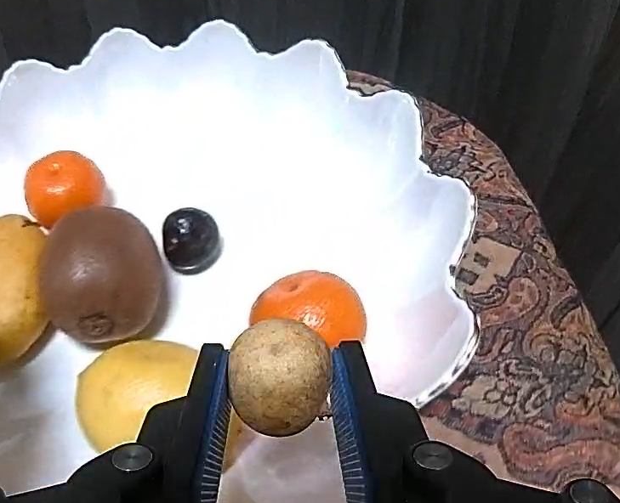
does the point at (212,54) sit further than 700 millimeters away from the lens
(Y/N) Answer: N.
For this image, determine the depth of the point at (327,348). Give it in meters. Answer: 0.12
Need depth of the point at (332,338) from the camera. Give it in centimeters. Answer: 20
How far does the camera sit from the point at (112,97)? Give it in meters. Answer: 0.28
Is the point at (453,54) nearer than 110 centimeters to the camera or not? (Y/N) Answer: Y.
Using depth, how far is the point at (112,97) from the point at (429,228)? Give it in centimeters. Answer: 20
